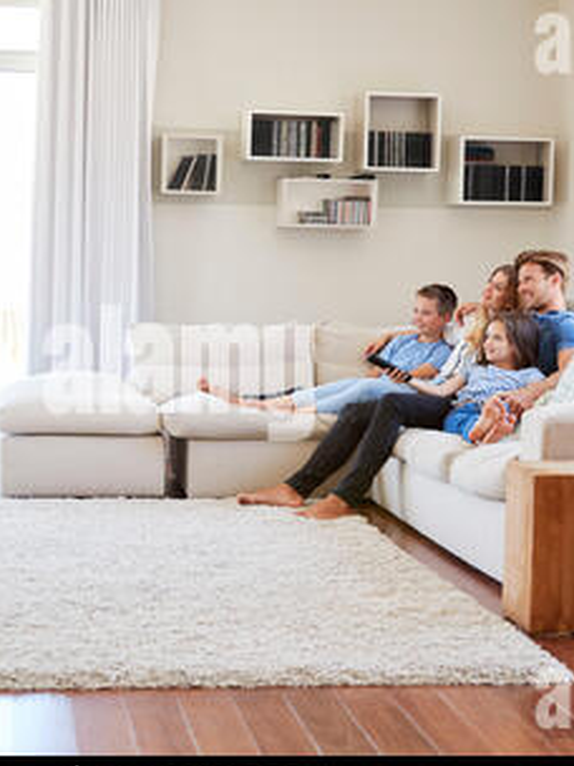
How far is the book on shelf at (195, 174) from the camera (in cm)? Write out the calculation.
Edges: (205, 154), (192, 190)
True size ≈ 21.2 cm
Size in the image = √((205 − 192)² + (190 − 154)²) = 38 px
Focal length ≈ 1240 px
Depth = focal length × true size / size in the image = 1240 × 21.2 / 38 = 691.8 cm
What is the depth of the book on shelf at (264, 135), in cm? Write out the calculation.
Edges: (262, 119), (262, 156)
True size ≈ 20.3 cm
Size in the image = 156 − 119 = 37 px
Depth = focal length × true size / size in the image = 1240 × 20.3 / 37 = 680.3 cm
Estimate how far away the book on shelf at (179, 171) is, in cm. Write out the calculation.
Edges: (190, 155), (172, 190)
True size ≈ 21.8 cm
Size in the image = √((190 − 172)² + (190 − 155)²) = 39 px
Depth = focal length × true size / size in the image = 1240 × 21.8 / 39 = 693.1 cm
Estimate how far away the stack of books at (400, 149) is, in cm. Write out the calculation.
Edges: (366, 149), (434, 149)
True size ≈ 37.5 cm
Size in the image = 434 − 366 = 68 px
Depth = focal length × true size / size in the image = 1240 × 37.5 / 68 = 683.8 cm
